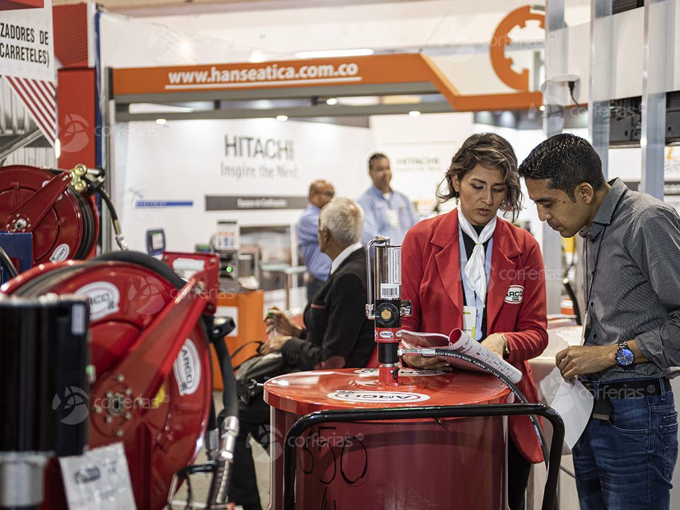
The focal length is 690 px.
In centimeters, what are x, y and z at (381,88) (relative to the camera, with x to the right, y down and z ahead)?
(32, -128, 528)

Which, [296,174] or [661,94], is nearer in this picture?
[661,94]

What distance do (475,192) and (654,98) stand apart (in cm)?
122

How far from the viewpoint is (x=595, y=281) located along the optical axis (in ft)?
6.80

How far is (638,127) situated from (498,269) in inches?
60.0

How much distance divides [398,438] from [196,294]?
2.24 feet

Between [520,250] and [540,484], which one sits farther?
[540,484]

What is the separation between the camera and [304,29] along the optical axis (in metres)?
11.0

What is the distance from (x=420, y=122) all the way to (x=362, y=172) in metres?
1.31

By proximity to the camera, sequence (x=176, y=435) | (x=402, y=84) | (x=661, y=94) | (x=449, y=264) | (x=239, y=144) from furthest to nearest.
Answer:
(x=239, y=144) → (x=402, y=84) → (x=661, y=94) → (x=449, y=264) → (x=176, y=435)

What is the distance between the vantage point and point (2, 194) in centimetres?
271

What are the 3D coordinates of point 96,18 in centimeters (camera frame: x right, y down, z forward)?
(-208, -202, 589)

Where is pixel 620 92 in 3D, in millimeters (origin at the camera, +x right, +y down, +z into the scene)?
(1360, -787, 3323)

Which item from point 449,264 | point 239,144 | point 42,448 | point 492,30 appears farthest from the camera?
point 492,30

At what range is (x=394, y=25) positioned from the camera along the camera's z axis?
423 inches

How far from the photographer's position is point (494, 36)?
522 cm

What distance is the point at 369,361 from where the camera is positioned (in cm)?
283

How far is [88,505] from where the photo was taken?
1106mm

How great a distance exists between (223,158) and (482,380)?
6.45 metres

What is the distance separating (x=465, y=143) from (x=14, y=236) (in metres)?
1.62

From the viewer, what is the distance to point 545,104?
12.6ft

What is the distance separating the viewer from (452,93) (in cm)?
518

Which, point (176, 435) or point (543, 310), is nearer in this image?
point (176, 435)
